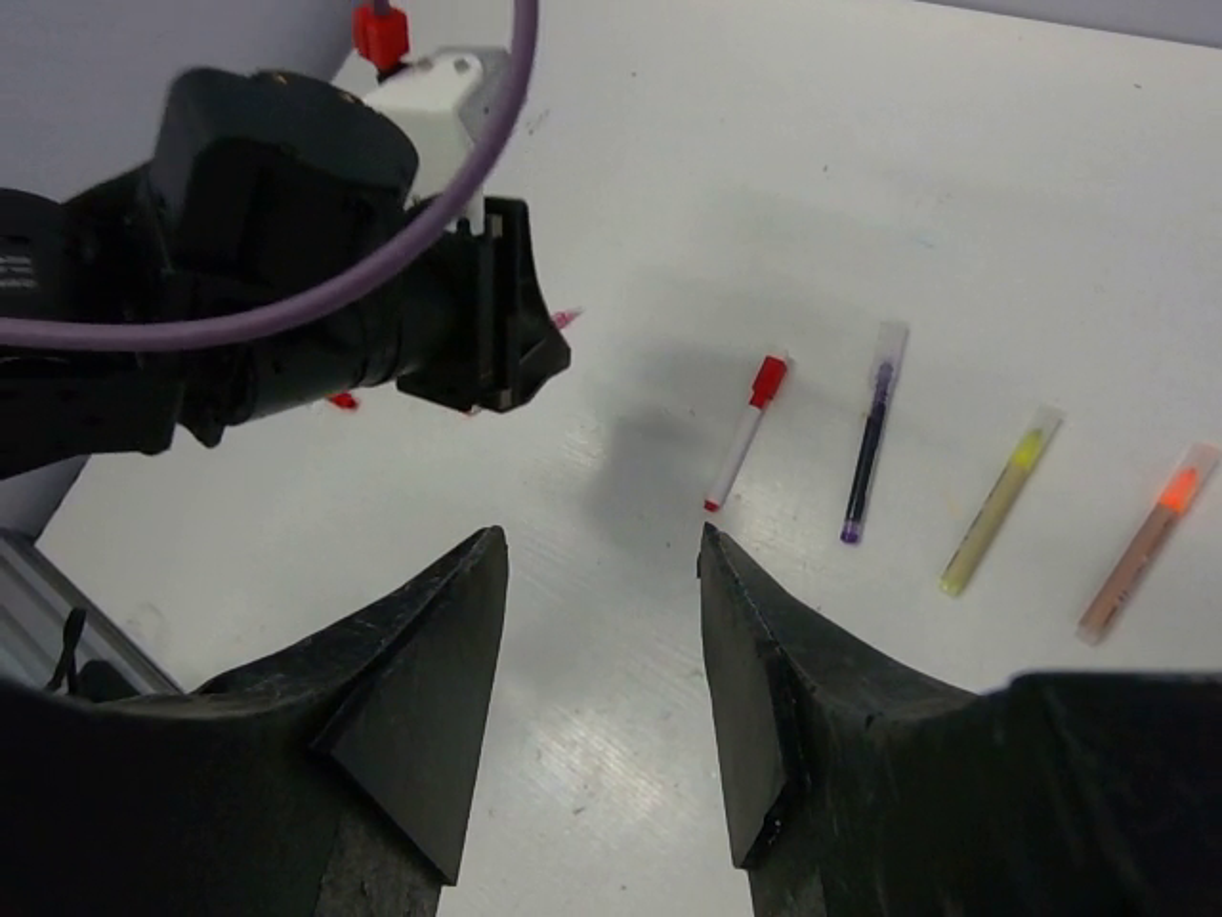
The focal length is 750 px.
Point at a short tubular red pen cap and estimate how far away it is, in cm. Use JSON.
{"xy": [774, 367], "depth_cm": 47.3}
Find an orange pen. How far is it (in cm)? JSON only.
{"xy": [1194, 472], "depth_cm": 38.9}
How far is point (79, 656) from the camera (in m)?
0.60
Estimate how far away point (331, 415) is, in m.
0.60
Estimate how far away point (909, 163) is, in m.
0.50
